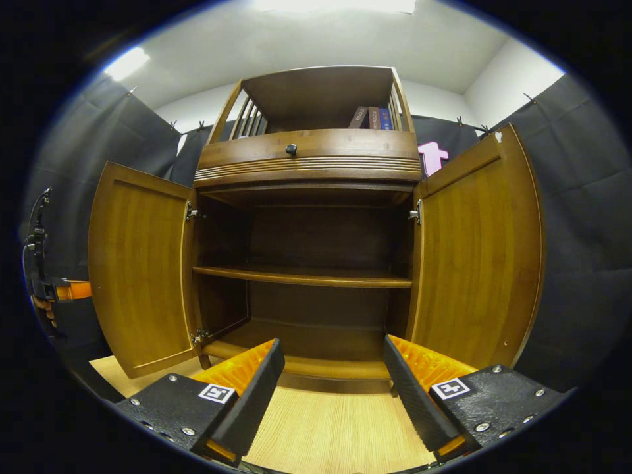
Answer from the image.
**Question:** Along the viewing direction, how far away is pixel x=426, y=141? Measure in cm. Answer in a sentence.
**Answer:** From where the picture was taken, pixel x=426, y=141 is about 98.8 cm away.

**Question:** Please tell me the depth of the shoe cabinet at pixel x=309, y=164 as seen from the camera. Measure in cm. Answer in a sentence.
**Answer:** In this image, the depth of the shoe cabinet at pixel x=309, y=164 is roughly 44.5 cm.

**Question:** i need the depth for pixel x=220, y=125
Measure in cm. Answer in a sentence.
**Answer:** The estimated depth of pixel x=220, y=125 from the camera is 55.1 cm.

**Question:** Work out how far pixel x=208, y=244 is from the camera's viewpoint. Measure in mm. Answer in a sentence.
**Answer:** Measured from the camera, pixel x=208, y=244 is 591 mm away.

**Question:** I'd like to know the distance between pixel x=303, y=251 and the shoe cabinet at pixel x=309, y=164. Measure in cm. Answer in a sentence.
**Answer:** The shoe cabinet at pixel x=309, y=164 lies at a distance from pixel x=303, y=251 of about 48.2 cm.

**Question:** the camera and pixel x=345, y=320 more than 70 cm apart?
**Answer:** yes

